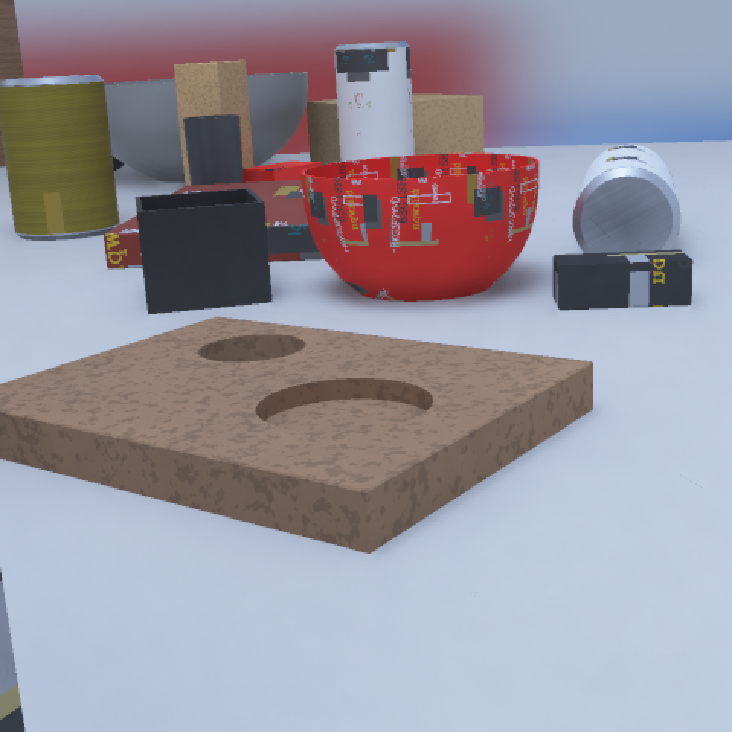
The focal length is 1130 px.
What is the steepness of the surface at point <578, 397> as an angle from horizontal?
90°
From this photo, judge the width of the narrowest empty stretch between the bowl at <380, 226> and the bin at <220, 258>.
0.019 m
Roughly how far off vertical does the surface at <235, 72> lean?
0°
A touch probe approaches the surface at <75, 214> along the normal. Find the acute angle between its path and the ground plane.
0°
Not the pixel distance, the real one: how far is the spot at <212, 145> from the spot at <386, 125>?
0.165 m
